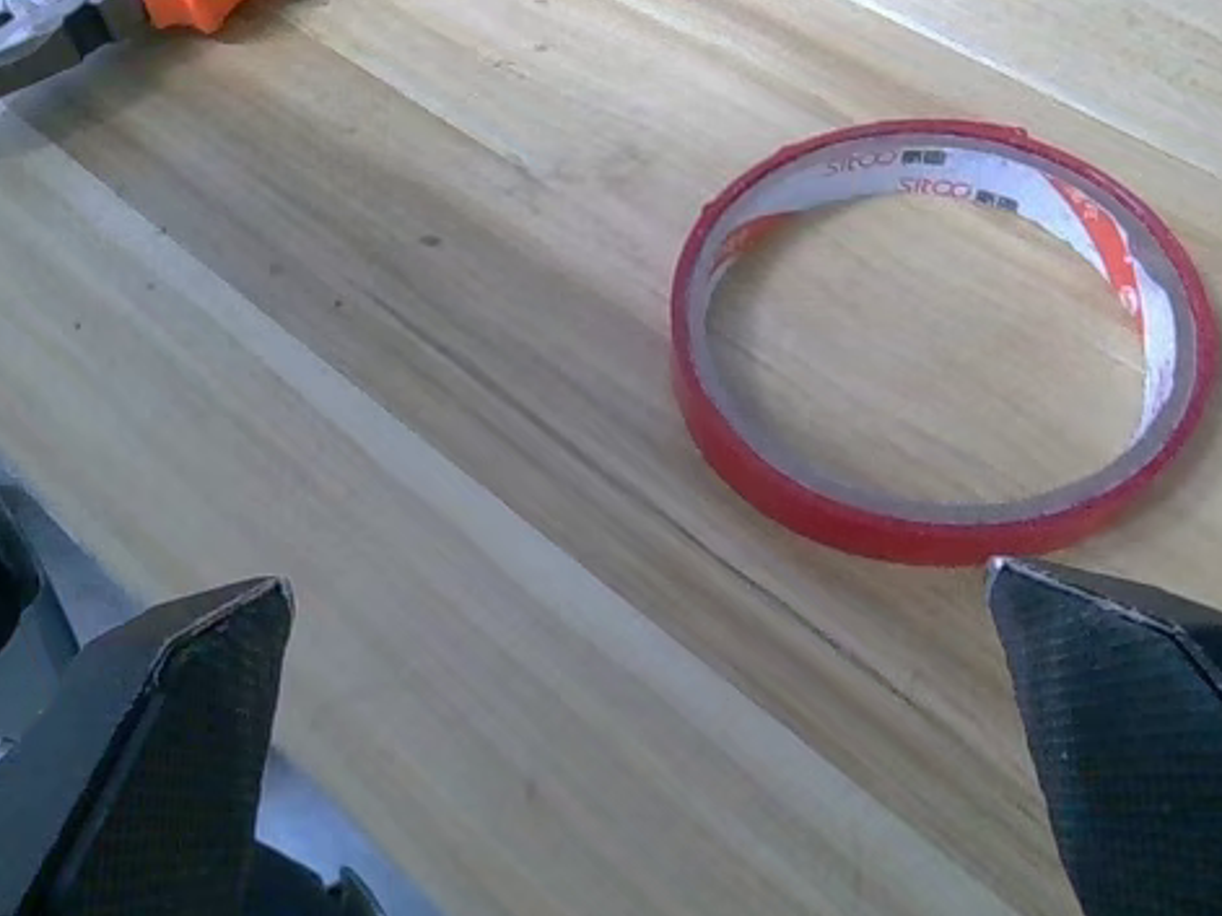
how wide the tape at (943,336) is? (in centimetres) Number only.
9.0
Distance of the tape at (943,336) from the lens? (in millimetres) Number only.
180
